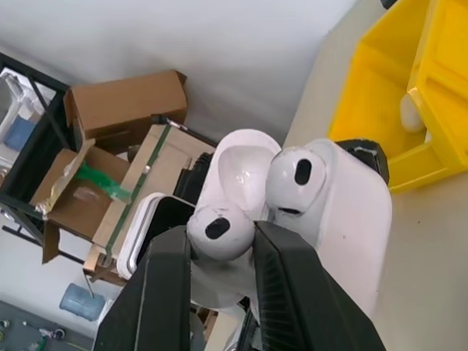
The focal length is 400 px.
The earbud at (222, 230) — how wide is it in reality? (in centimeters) 1.6
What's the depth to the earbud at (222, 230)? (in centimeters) 9.4
